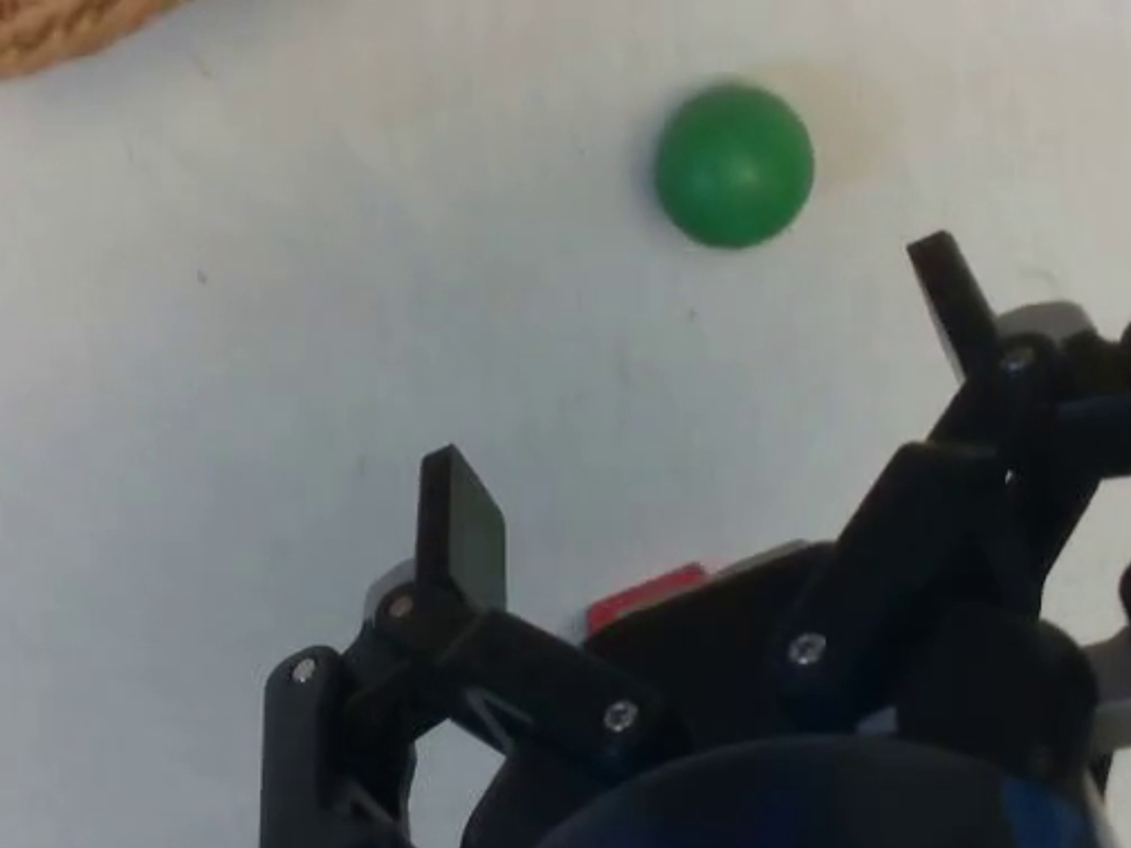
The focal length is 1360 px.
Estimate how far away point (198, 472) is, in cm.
48.5
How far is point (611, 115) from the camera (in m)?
0.391
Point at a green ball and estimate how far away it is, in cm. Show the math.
Location: (732, 160)
Endpoints: (674, 108), (790, 224)
Span in pixels = sqrt((790 - 674)^2 + (224 - 108)^2) = 164 px
Real span ≈ 4.4 cm
Distance = focal length * real span / span in pixels = 1360 * 4.4 / 164 = 36.5 cm
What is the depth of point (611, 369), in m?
0.451
